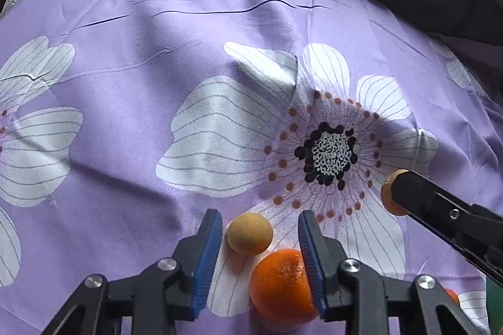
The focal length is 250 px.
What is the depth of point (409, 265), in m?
0.178
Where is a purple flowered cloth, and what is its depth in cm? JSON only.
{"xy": [140, 57], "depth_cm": 17.8}
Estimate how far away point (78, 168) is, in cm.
12.9
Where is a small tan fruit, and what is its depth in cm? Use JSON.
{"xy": [249, 234], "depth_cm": 13.4}
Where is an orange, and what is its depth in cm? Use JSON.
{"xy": [282, 286], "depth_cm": 11.1}
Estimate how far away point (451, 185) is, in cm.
21.1
